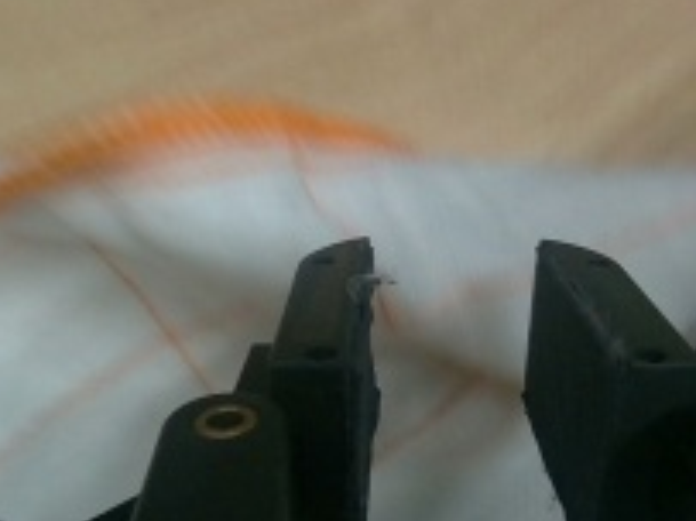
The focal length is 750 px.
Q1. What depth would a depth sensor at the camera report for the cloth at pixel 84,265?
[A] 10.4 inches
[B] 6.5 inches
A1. [B]

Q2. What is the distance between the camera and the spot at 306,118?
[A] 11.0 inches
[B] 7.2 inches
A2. [B]

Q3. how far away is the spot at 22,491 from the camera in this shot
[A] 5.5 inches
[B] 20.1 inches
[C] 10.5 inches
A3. [A]

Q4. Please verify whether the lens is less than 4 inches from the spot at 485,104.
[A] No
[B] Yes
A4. [A]

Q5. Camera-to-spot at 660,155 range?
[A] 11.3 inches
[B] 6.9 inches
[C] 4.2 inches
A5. [B]

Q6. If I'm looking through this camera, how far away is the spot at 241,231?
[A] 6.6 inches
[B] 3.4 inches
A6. [A]

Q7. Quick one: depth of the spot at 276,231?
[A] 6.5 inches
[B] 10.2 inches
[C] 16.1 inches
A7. [A]

